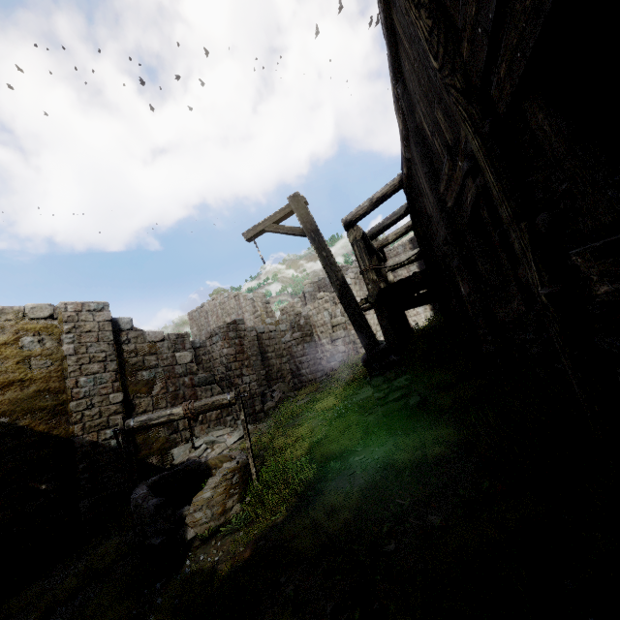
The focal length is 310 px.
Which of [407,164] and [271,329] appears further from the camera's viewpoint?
[271,329]

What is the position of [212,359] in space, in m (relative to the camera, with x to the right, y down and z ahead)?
(-4.30, 2.21, 13.70)

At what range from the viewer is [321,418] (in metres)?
8.45

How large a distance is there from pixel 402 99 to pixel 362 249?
519 centimetres

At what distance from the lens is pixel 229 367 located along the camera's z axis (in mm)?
12961

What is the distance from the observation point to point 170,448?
10.6 m

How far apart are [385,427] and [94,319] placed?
9.56 meters

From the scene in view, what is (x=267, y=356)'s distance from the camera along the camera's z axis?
850 inches

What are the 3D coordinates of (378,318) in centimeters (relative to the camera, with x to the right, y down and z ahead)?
(217, 26, 986)

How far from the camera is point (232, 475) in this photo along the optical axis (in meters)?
5.12

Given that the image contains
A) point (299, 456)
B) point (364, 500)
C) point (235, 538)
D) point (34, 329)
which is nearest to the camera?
point (364, 500)

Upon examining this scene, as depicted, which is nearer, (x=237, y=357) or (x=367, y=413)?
(x=367, y=413)

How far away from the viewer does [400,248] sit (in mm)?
24438

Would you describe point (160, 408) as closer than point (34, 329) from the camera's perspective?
No

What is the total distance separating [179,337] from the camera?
55.9ft

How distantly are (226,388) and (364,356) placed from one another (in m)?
9.10

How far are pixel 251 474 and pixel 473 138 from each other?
19.6ft

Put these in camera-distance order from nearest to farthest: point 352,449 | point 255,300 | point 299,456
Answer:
point 352,449 → point 299,456 → point 255,300

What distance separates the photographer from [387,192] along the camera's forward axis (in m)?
9.80

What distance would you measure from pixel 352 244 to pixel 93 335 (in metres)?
8.71

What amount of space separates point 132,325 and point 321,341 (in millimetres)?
14012

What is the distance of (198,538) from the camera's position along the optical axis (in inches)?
181

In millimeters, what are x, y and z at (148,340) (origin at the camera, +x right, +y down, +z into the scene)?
(-5837, 1104, 11219)
